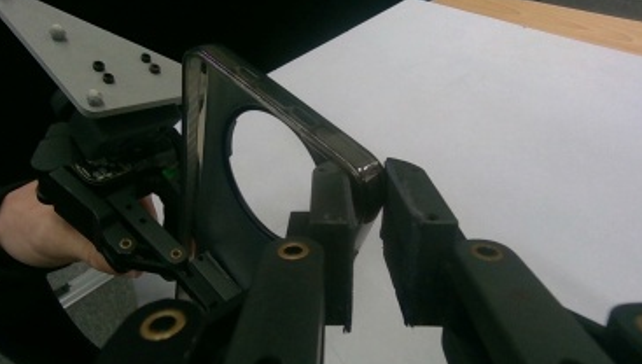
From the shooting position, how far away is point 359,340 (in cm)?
24.3

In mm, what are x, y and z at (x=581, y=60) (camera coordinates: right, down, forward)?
(264, -123, 373)

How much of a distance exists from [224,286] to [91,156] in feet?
0.284

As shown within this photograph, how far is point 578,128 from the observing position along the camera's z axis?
0.314 m

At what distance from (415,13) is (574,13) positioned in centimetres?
20.2

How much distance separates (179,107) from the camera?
0.624ft

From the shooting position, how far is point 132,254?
0.588 feet

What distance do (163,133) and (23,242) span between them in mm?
108

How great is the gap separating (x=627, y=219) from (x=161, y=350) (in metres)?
0.301

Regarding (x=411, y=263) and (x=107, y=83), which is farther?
(x=107, y=83)

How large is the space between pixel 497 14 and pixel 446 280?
557 mm

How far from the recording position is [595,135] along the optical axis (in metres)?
0.304

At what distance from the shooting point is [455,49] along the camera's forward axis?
1.456 feet

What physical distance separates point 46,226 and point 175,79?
11.7cm

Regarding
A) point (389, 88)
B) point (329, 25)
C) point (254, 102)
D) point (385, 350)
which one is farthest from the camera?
point (329, 25)

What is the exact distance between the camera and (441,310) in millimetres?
78

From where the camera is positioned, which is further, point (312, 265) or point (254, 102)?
point (254, 102)

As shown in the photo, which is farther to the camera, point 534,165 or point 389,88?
point 389,88

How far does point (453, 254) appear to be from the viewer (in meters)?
0.070

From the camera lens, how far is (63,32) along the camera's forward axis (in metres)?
0.159

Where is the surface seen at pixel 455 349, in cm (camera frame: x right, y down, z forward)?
(2.5, 3.1, 7.2)

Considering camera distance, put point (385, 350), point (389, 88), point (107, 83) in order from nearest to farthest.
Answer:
1. point (107, 83)
2. point (385, 350)
3. point (389, 88)

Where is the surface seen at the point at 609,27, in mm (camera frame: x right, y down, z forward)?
(341, -183, 433)
